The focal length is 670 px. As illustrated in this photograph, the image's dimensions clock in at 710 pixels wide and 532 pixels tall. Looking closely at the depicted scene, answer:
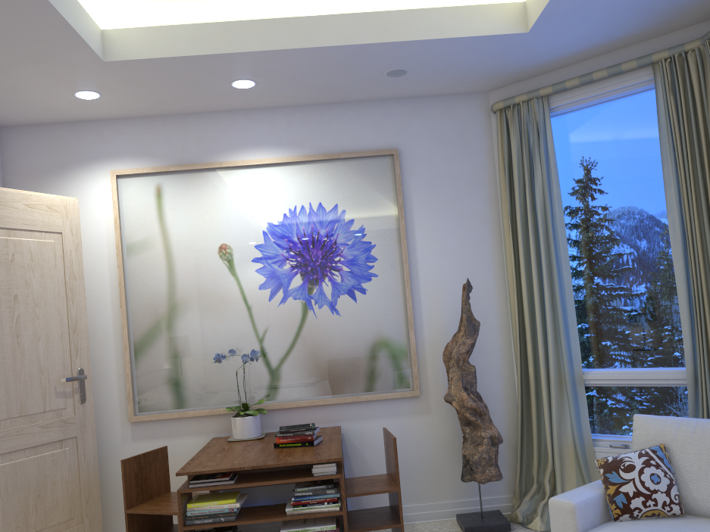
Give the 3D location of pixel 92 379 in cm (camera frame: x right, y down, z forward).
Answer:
(-152, 66, 386)

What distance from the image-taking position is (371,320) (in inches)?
155

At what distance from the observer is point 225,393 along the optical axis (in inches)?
152

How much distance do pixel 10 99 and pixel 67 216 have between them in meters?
0.65

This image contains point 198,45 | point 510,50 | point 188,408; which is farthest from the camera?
point 188,408

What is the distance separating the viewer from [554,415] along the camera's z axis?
366 cm

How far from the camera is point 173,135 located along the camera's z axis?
399cm

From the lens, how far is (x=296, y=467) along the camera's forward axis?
317cm

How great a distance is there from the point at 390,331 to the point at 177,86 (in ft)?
5.83

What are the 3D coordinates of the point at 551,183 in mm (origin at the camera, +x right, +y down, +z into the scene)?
(1093, -459, 3747)

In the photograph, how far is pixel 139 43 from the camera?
3178 millimetres

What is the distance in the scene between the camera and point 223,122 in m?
4.01

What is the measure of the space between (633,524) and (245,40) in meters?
2.65

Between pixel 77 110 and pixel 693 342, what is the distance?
3.48 m

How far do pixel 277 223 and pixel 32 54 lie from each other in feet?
4.94

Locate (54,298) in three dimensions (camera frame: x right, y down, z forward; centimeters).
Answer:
(-159, 17, 359)

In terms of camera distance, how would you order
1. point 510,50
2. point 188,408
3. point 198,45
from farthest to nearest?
point 188,408 → point 510,50 → point 198,45

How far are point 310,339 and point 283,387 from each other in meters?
0.32

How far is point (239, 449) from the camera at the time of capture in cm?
340

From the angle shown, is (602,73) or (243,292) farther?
(243,292)

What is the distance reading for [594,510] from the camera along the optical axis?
254cm

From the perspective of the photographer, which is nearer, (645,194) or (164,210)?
(645,194)

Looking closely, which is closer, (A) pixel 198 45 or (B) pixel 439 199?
(A) pixel 198 45
